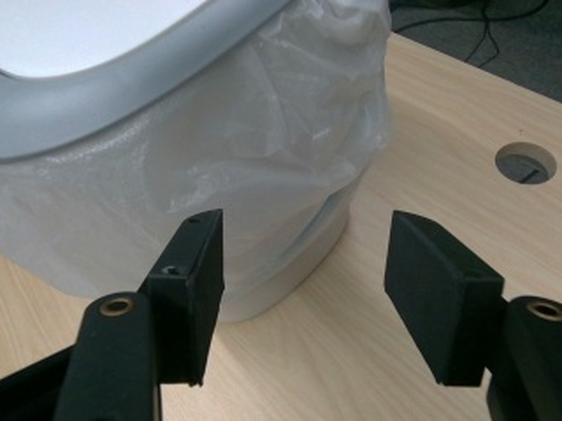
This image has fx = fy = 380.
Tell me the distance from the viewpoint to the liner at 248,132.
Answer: Approximately 0.140m.
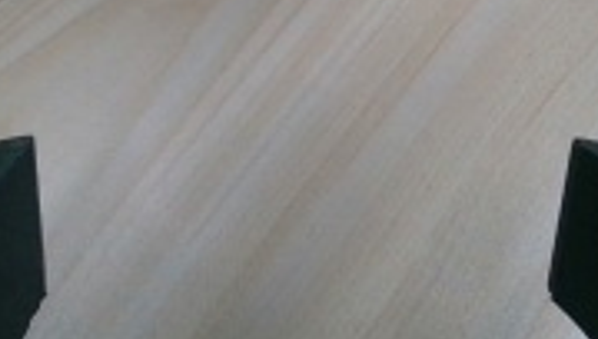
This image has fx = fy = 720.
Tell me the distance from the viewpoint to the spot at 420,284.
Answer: Approximately 0.137m.
